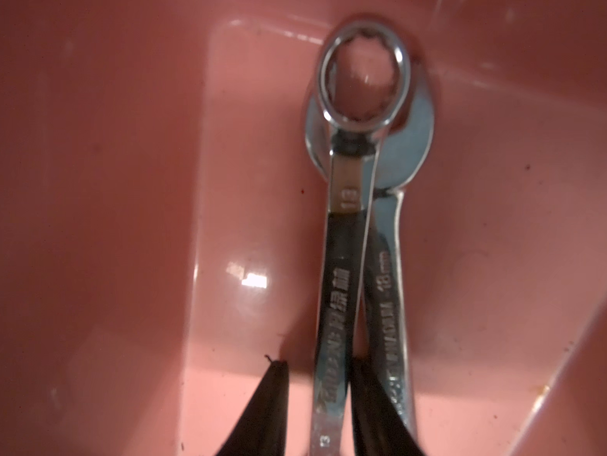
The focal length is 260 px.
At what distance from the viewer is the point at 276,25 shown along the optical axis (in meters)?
0.065

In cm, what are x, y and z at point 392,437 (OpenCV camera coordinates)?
(2.1, 4.6, 6.1)

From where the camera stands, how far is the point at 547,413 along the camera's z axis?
3.52 inches

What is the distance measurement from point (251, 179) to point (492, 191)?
70 mm

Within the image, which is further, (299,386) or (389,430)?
(299,386)

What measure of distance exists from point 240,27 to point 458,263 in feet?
0.284

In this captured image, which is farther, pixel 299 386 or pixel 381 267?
pixel 299 386

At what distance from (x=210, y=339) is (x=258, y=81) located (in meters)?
0.081

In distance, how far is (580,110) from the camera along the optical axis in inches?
2.45

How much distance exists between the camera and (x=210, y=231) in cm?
8.4

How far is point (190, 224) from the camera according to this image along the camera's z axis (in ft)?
0.263

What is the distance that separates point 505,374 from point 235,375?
0.319 feet

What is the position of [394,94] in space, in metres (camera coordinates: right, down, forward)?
(0.023, -0.031, 0.062)

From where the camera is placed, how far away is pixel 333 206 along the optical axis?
71 millimetres

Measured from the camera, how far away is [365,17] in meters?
0.060

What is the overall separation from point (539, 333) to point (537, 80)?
7.3 centimetres

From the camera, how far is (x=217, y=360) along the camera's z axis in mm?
99

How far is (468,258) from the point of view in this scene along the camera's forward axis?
7.7 centimetres

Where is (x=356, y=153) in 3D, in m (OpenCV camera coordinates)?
(0.014, -0.018, 0.066)

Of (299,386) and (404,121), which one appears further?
(299,386)

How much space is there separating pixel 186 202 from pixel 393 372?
82 millimetres
